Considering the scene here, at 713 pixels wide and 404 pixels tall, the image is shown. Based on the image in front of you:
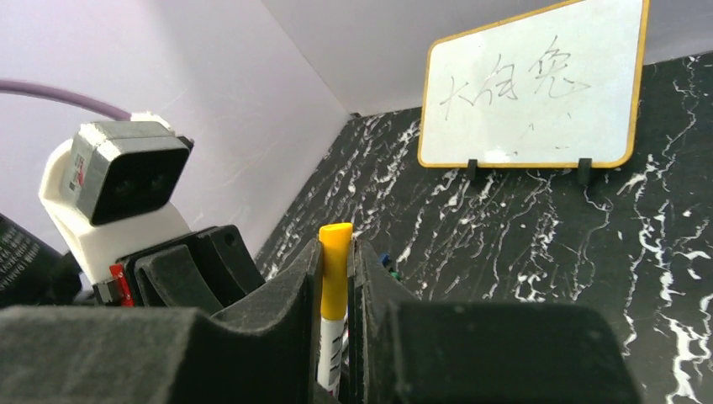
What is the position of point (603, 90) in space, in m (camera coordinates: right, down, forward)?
(0.287, -0.134, 0.420)

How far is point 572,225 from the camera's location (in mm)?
418

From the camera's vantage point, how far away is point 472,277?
45.2cm

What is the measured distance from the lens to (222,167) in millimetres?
771

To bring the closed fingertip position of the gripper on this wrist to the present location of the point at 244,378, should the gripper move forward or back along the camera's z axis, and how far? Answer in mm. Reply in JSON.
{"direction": "back", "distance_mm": 104}

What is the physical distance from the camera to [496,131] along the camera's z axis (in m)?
0.52

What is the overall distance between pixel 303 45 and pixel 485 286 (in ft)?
2.29

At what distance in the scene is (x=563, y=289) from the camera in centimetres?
37.8

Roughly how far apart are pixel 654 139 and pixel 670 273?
180 mm

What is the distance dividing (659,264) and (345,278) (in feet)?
1.16

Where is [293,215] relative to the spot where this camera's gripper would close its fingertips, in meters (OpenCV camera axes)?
(-0.131, 0.003, 0.658)

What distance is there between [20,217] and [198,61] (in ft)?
1.32

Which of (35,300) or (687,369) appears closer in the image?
(35,300)

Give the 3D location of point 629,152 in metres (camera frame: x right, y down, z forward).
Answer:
(0.299, -0.058, 0.396)

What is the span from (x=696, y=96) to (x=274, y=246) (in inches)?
27.78

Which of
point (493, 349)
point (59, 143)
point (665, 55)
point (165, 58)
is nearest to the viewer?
point (493, 349)

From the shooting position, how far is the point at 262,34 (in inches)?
32.08

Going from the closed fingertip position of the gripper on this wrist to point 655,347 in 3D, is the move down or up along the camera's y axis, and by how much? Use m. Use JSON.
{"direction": "down", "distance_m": 0.103}

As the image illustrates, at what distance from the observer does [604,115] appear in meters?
0.42

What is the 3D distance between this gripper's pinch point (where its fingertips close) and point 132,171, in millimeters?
96

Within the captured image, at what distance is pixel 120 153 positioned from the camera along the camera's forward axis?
147 mm

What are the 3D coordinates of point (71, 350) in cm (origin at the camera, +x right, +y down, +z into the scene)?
(-2.5, 1.2, 3.1)

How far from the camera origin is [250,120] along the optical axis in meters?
0.81

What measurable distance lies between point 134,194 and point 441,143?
0.48m

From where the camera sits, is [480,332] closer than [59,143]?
Yes

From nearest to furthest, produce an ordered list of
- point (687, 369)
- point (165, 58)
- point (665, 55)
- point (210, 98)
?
point (687, 369) < point (665, 55) < point (165, 58) < point (210, 98)

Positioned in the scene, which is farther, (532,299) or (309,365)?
(532,299)
